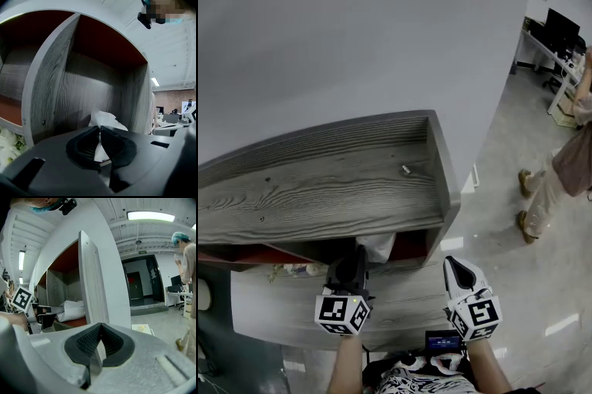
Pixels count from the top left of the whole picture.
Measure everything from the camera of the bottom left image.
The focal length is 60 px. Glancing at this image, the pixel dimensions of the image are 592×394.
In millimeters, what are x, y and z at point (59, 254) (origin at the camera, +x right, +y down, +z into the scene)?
(-160, -166, 182)

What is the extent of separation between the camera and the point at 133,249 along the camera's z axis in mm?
1821

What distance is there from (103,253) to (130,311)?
0.938 feet

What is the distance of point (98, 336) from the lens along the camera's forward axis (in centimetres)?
9.4

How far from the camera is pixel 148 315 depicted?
1587 mm

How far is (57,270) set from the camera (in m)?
0.29

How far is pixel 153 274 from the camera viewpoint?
80.88 inches

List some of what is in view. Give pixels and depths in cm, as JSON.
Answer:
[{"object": "pack", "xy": [72, 310], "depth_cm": 22.1}]

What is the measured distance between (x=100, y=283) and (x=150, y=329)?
0.88 meters

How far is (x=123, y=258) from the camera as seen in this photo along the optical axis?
92.46 inches

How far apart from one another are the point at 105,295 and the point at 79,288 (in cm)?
15.2

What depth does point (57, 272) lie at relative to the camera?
0.972 ft

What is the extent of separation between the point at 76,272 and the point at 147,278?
378.6 centimetres

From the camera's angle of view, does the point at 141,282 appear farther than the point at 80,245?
Yes

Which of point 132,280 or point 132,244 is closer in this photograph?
point 132,244

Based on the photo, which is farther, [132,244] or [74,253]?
[132,244]

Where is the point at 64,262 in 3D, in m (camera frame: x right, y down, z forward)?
(-0.161, -0.157, 0.230)

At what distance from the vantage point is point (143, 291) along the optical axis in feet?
9.06
